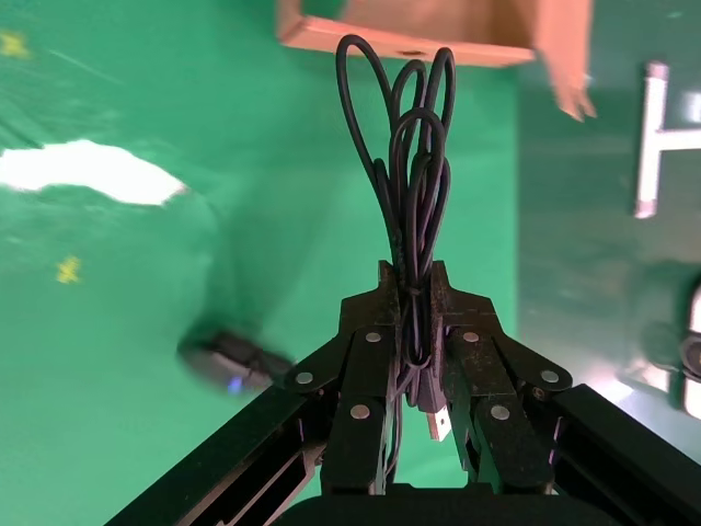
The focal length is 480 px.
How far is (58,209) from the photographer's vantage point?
28.8cm

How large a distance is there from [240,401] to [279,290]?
8.6 centimetres

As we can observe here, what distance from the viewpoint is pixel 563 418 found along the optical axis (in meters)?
0.090

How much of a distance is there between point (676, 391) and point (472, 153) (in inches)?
81.73

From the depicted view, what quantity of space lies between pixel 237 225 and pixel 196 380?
11.2 centimetres

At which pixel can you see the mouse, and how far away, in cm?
(231, 365), 32.9 cm

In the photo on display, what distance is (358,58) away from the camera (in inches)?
13.54

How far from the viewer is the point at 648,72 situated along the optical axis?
1.513 meters

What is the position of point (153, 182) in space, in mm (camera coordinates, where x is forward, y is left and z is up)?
(305, 122, 50)

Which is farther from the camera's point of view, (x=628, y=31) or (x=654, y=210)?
(x=654, y=210)

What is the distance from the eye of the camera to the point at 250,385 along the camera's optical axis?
0.334m

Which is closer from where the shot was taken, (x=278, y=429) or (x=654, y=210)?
(x=278, y=429)

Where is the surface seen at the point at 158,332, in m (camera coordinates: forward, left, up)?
(0.321, 0.126, -0.046)

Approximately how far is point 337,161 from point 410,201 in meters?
0.218

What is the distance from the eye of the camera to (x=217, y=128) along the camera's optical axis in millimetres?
314

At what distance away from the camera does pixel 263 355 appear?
340 millimetres

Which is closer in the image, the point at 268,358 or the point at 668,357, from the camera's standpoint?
the point at 268,358

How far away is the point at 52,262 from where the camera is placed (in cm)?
29.1
